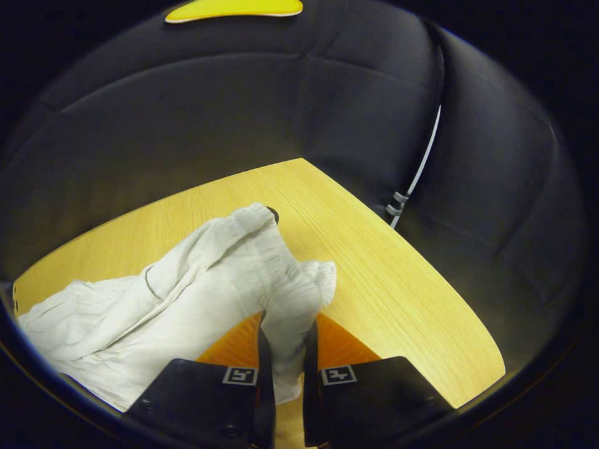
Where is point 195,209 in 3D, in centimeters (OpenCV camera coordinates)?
(-14.8, -2.5, 25.7)

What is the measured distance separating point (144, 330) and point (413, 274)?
10.15 inches

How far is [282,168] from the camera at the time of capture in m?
0.349

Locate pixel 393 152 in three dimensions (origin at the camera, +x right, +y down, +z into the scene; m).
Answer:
(0.211, -0.182, 0.383)

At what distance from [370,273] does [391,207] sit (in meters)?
0.331

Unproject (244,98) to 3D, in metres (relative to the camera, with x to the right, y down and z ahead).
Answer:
(-0.074, -0.207, 0.225)

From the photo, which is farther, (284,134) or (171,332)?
(284,134)

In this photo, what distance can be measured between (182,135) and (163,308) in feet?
0.822

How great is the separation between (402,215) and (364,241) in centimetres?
29.8

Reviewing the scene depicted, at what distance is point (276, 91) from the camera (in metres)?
0.236

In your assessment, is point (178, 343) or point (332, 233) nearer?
point (178, 343)

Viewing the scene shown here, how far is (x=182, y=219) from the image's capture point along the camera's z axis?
24.0cm

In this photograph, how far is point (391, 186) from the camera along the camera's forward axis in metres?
0.438

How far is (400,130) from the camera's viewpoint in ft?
1.160

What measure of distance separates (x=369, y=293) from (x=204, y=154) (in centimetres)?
30.0

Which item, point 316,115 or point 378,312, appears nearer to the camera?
point 378,312

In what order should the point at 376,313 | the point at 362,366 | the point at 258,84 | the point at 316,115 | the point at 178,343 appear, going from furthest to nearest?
the point at 316,115
the point at 258,84
the point at 376,313
the point at 178,343
the point at 362,366

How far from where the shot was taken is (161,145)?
0.697 ft

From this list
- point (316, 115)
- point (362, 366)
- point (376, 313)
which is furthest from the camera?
point (316, 115)

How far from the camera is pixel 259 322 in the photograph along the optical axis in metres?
0.116

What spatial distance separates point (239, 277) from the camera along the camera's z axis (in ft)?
0.515

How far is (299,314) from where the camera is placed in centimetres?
12.8

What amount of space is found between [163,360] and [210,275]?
97mm
